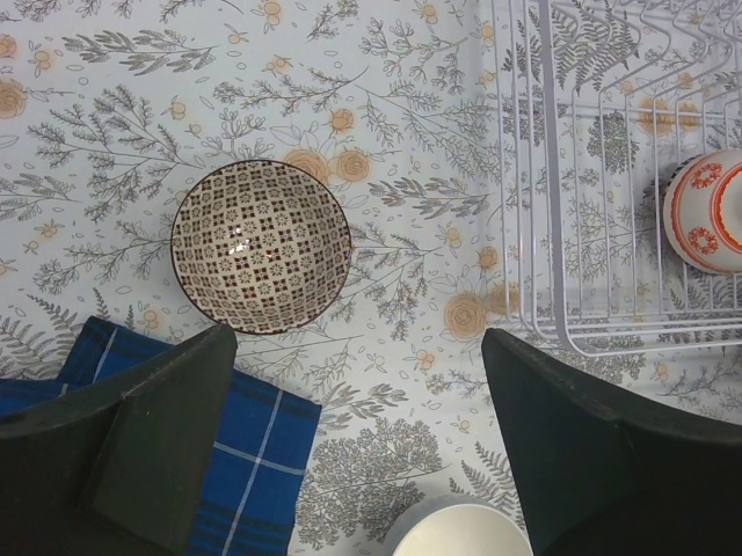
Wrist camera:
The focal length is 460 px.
The estimated width of the brown patterned bowl @ [261, 232] is 116 mm.
Of the dish rack @ [627, 87] and the brown patterned bowl @ [261, 232], the one with the larger depth is the dish rack.
